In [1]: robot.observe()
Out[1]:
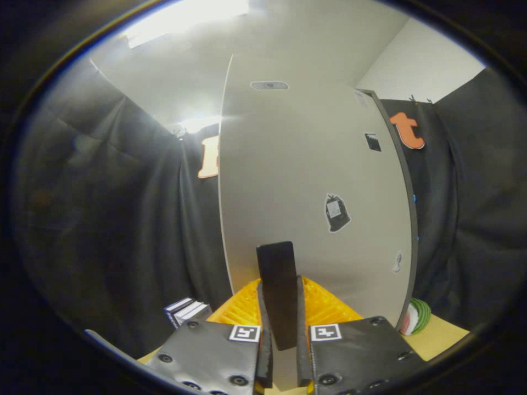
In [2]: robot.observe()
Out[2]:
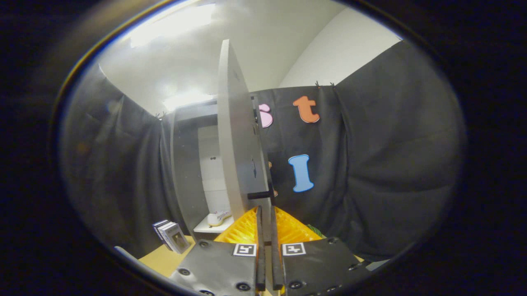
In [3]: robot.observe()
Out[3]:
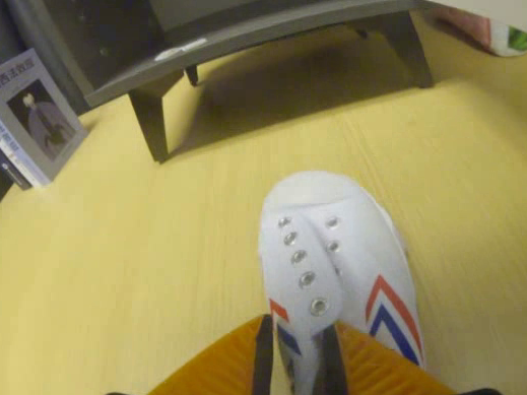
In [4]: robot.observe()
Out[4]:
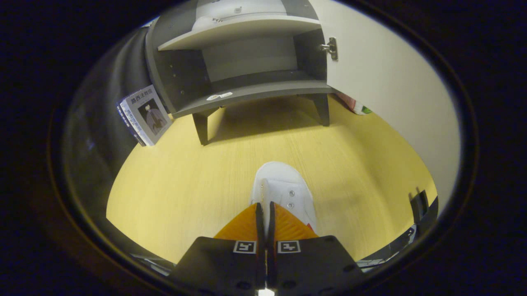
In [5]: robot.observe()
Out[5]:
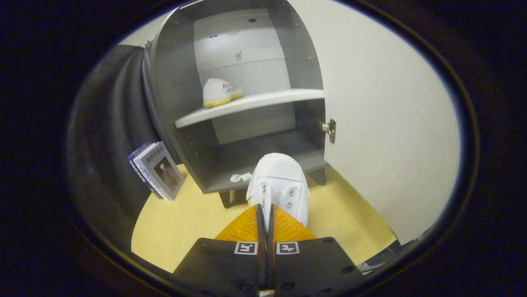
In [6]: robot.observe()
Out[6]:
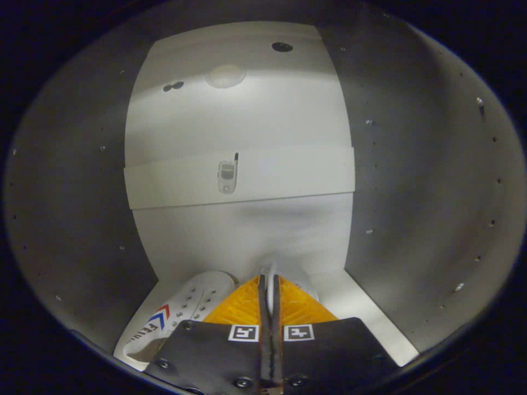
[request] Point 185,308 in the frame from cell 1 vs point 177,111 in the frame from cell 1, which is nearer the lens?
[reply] point 185,308 in the frame from cell 1
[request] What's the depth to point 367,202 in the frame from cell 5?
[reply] 321 mm
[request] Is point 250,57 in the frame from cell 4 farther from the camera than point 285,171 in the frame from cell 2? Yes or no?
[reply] no
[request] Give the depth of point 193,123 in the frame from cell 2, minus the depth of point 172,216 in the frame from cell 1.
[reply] -313 mm
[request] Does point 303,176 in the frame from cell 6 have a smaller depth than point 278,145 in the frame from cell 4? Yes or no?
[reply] yes
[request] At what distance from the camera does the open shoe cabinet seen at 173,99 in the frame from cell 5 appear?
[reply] 223 mm
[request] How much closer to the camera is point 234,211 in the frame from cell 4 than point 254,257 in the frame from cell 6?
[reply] 47 mm
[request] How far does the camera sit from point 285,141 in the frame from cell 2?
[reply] 1031 mm
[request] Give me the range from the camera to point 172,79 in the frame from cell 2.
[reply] 1569 mm
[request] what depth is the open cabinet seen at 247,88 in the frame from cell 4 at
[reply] 264 mm
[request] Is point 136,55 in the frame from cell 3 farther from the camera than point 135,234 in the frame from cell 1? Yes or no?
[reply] no
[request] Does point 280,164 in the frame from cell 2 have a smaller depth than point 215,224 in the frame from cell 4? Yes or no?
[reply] no
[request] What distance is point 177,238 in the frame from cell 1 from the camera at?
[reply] 902 mm
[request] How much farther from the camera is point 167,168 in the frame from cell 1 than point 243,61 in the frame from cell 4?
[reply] 533 mm
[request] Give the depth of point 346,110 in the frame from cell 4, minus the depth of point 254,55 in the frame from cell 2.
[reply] -1222 mm
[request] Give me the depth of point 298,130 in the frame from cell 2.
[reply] 1033 mm
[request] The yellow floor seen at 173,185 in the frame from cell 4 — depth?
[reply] 259 mm
